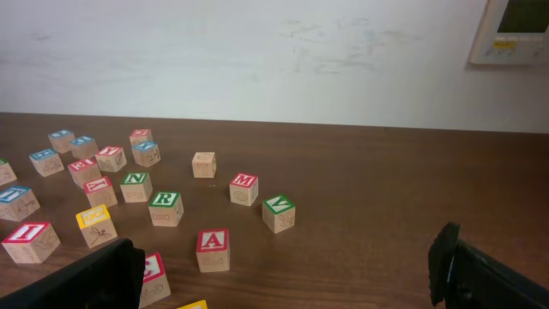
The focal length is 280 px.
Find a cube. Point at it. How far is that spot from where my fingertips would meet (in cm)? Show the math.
Where the fingertips would meet: pixel (271, 256), depth ≈ 9.5 cm
Cube: pixel (94, 220), depth ≈ 30.8 cm
Ahead = object depth - fingertip depth = 30.8 - 9.5 = 21.3 cm
Right of the fingertips ≈ -19.8 cm
Down from the fingertips ≈ 3.9 cm
Straight-line distance = √(ahead² + right² + down²) = √(21.3² + (-19.8)² + 3.9²) = 29.3 cm
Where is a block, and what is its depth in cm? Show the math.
Location: (31, 244)
Opposite edges: (19, 228), (46, 258)
Apparent size = √((46 - 19)² + (258 - 228)²) = 40 px
Actual size ≈ 4.3 cm
Depth = focal length · actual size / apparent size = 280 · 4.3 / 40 = 30.1 cm
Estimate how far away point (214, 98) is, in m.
0.611
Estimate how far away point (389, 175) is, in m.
0.446
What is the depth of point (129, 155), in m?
0.492
